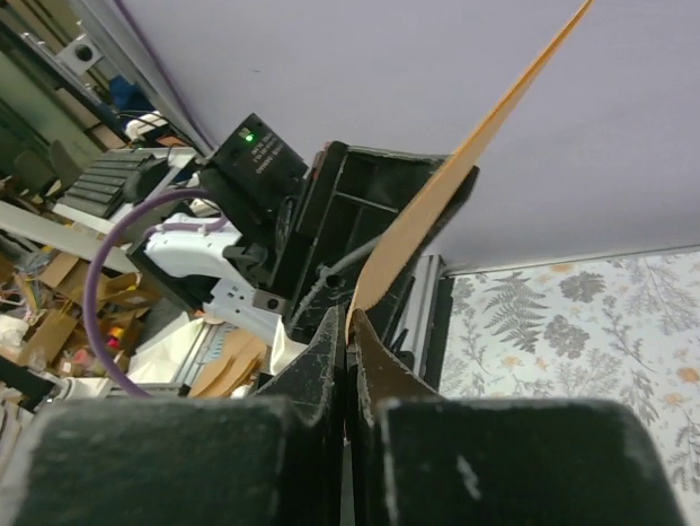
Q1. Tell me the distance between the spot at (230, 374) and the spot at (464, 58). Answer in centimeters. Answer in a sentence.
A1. It's about 67.3 cm.

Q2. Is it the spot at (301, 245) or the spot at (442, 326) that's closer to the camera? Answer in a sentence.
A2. Pretty sure it's the spot at (301, 245).

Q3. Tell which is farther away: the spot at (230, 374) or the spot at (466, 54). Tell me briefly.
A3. The spot at (230, 374), by depth.

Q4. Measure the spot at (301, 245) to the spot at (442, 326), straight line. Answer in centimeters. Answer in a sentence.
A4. I'd say 54.8 cm.

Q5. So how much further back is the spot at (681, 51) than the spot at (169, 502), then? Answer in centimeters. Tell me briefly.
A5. Roughly 46.1 cm farther from the camera.

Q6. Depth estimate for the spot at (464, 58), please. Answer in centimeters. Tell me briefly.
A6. Looks like 55.6 cm.

